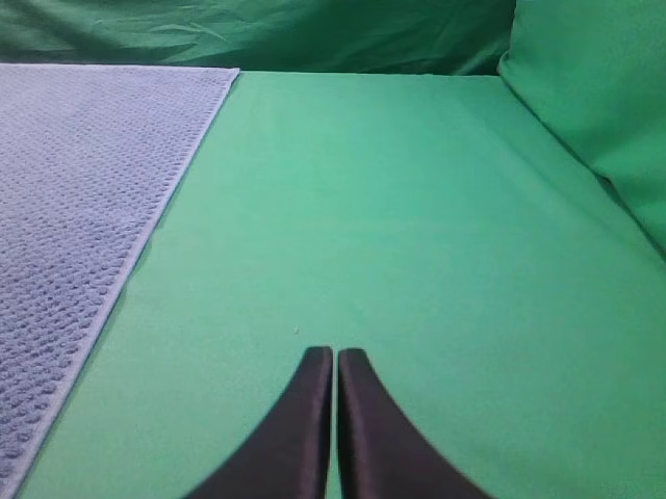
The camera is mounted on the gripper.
I wonder if the surface at 101,311 is further away from the camera than the towel at 73,199.
A: Yes
B: No
-> B
Is the surface at 636,145 further back in the scene than the surface at 321,410?
A: No
B: Yes
-> B
Work out how much farther the surface at 401,122 lies from the camera than the surface at 649,259 does.
A: 75 mm
B: 184 mm
C: 118 mm
-> B
Say how far the surface at 225,447 is from the towel at 73,199.
A: 633 mm
B: 977 mm
C: 266 mm
D: 411 mm
-> C
How far from the camera would you say the surface at 143,324 is?
A: 155 mm
B: 110 mm
C: 219 mm
D: 309 mm
-> D
How much distance separates the camera from the surface at 225,447?
A: 464 mm
B: 246 mm
C: 875 mm
D: 130 mm
-> B
need distance the surface at 101,311 to the surface at 321,410
A: 1133 mm
B: 550 mm
C: 267 mm
-> C
